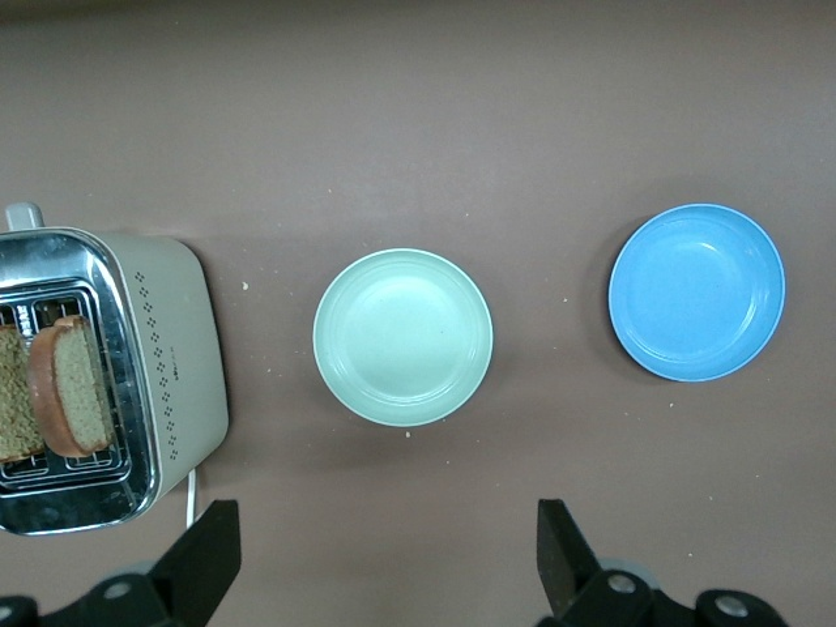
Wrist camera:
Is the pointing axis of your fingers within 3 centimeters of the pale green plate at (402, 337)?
Yes.
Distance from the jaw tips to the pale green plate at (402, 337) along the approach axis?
Still 41.7 centimeters.
